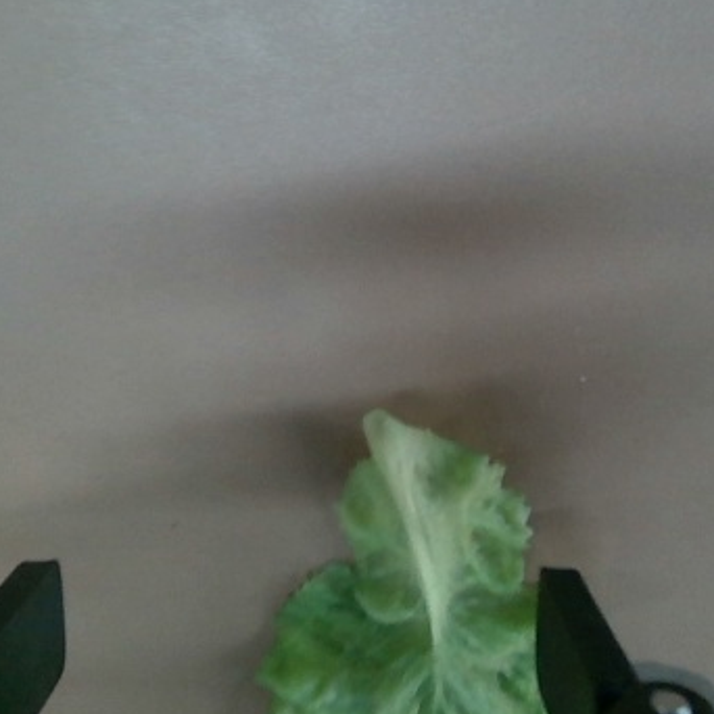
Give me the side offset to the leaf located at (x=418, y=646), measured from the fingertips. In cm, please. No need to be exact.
About 3 centimetres right, I think.

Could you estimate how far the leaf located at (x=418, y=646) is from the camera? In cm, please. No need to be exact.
Roughly 27 centimetres from the viewpoint.

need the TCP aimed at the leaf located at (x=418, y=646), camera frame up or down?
It's down.

